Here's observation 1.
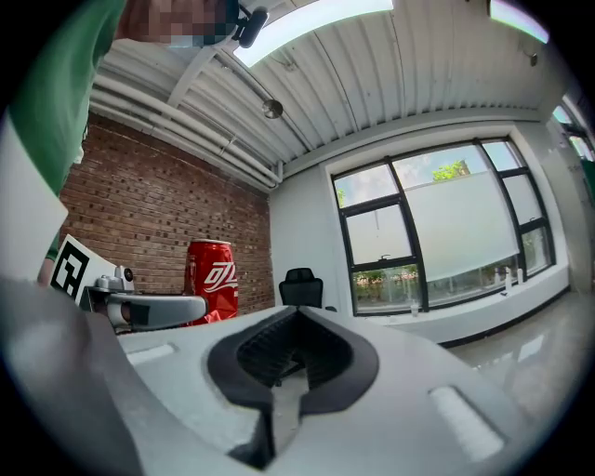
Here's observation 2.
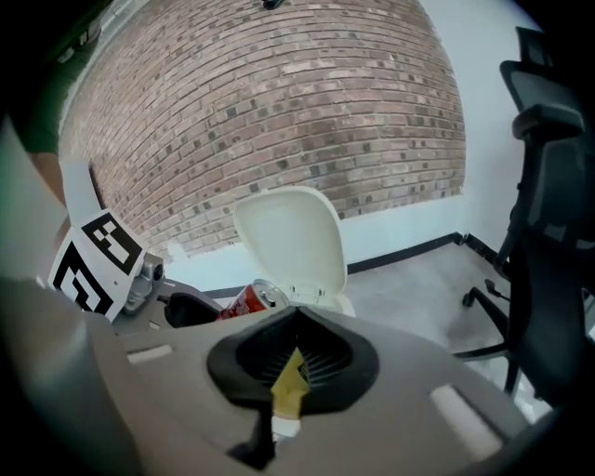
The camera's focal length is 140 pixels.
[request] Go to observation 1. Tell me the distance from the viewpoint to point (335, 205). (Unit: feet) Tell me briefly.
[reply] Somewhere near 6.2 feet.
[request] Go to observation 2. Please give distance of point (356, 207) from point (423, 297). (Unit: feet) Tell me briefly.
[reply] About 1.9 feet apart.
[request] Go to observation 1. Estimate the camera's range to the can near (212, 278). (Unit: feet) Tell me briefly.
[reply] Around 0.5 feet.
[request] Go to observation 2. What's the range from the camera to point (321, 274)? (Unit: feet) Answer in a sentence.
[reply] It's about 0.9 feet away.
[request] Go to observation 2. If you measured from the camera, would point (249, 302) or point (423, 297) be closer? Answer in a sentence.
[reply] It's point (249, 302).
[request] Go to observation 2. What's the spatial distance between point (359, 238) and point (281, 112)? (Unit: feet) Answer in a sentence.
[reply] It comes to 2.3 feet.
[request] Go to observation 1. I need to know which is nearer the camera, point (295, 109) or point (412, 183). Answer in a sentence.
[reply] I'd say point (295, 109).
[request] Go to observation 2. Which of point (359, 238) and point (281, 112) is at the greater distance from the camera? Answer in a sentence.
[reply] Point (359, 238) is more distant.
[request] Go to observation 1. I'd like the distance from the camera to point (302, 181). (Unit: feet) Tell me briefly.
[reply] About 7.0 feet from the camera.
